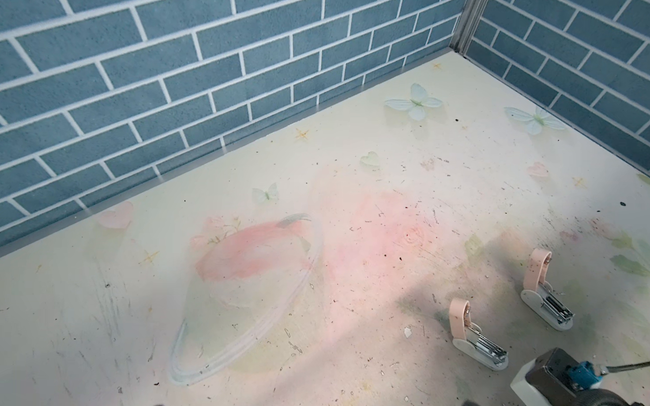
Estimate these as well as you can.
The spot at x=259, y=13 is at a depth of 468 millimeters.
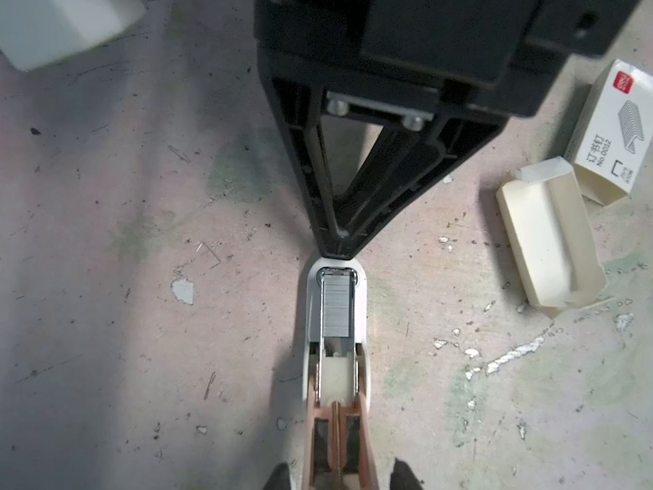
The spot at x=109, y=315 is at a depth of 153 millimeters.
